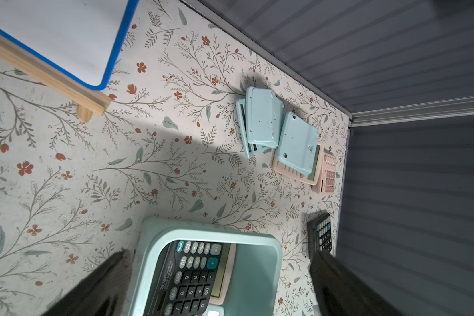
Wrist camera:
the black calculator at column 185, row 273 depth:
0.297 metres
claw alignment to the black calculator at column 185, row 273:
Left by 0.050 metres / down by 0.203 metres
